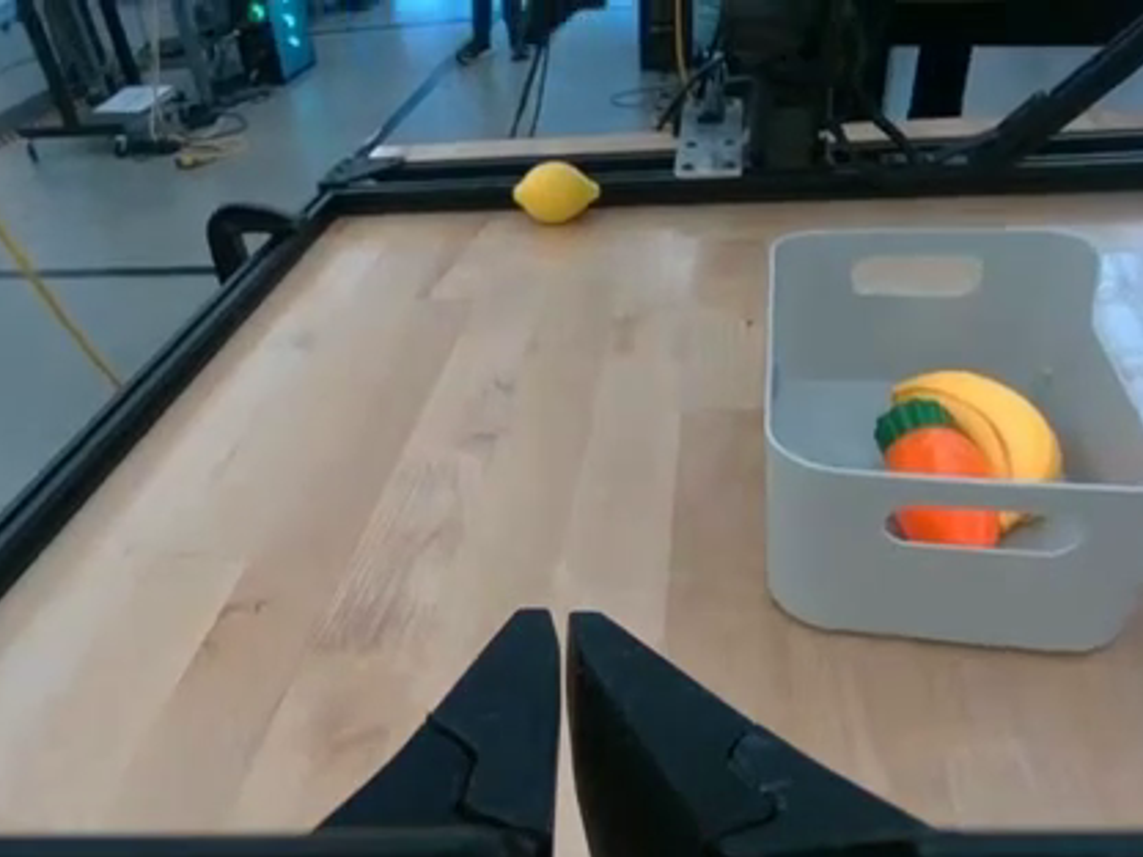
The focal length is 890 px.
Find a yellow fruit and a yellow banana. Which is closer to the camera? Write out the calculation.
Yellow fruit: at (553, 190), depth ≈ 68.0 cm
Yellow banana: at (1001, 421), depth ≈ 37.4 cm
Comparison: 37.4 < 68.0
Closer: yellow banana
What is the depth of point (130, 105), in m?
4.671
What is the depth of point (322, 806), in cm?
31.2
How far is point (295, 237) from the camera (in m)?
0.707
